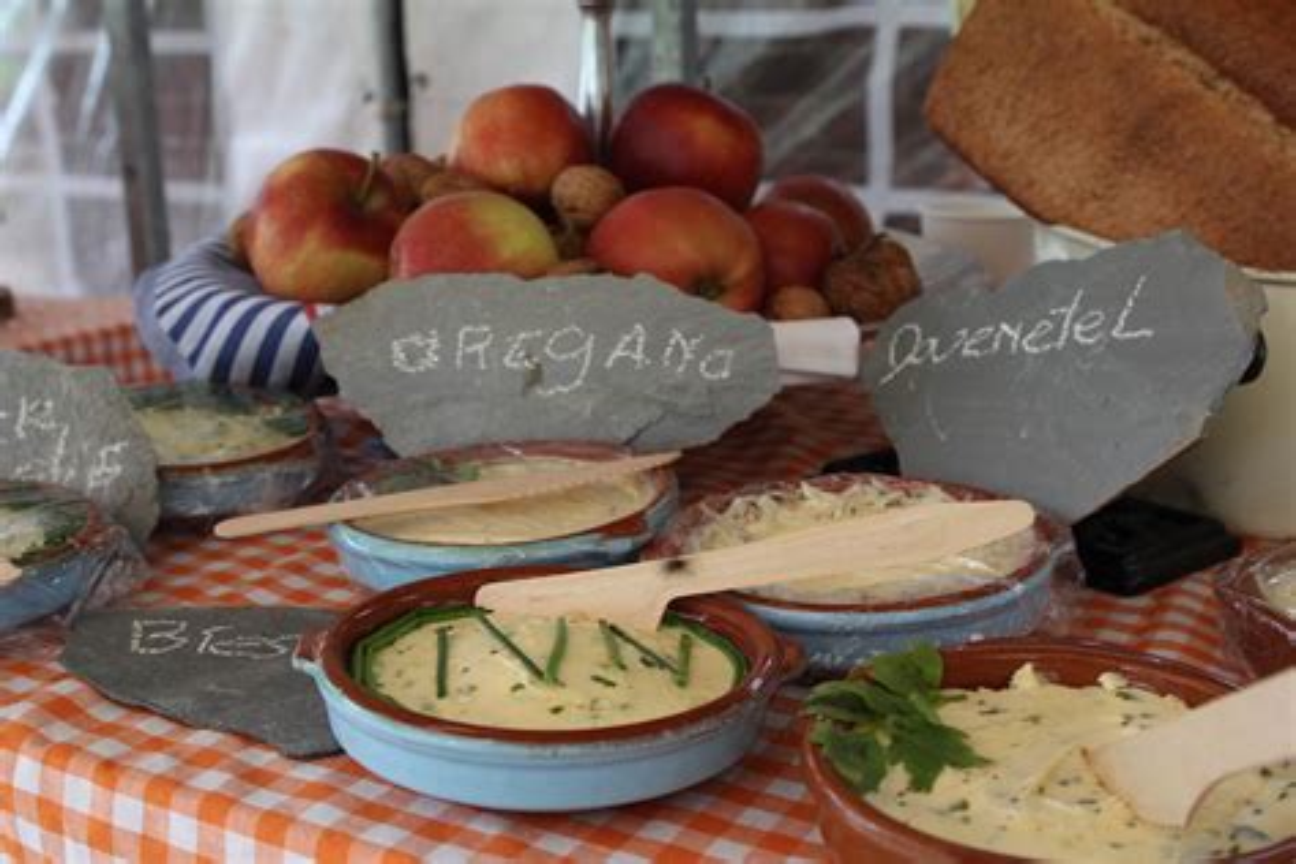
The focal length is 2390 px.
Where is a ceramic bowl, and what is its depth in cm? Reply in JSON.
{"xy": [542, 753], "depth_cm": 67.2}
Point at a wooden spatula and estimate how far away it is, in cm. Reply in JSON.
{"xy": [761, 561], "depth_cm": 74.7}
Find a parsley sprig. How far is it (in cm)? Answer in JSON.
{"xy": [889, 723], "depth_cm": 66.7}
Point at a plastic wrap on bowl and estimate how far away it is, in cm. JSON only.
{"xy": [898, 600], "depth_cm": 75.9}
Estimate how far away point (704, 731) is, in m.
0.684
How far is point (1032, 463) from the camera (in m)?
0.879
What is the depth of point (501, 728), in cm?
67.8
